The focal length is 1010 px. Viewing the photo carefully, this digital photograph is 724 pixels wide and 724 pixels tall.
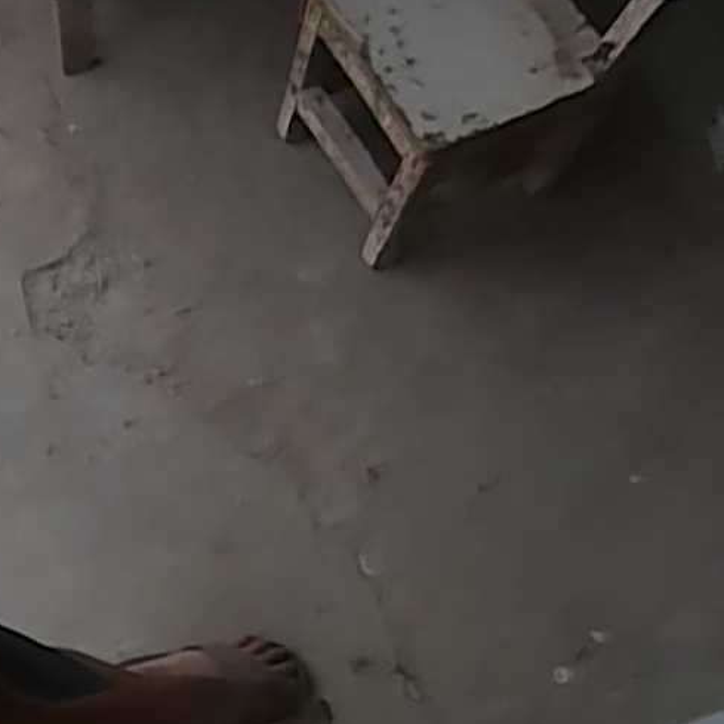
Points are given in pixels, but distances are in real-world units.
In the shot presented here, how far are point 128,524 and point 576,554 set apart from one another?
660 millimetres

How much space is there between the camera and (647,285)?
1.630 metres

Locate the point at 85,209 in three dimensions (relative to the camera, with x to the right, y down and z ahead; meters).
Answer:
(-0.457, -0.248, 1.640)

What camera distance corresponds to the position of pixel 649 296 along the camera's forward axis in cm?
162.4

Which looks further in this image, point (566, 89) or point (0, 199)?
point (0, 199)

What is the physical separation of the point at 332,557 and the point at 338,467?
135 mm

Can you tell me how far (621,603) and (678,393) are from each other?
1.068ft

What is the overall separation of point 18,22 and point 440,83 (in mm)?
798

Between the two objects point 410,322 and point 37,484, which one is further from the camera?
point 410,322

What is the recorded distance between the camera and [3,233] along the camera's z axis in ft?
5.292

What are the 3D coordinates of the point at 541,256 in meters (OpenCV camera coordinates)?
(0.261, -0.153, 1.598)

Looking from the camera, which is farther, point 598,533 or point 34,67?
point 34,67

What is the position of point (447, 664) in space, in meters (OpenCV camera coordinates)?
(0.125, 0.457, 1.524)

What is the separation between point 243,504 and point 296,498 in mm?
78

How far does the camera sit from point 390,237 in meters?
1.591

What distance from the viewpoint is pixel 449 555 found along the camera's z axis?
1.536 m

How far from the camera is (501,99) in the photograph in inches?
55.17

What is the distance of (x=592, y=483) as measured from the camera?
5.094 ft

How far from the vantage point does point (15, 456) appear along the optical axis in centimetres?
144.1

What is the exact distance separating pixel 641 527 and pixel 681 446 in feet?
0.443

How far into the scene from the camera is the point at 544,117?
4.731ft
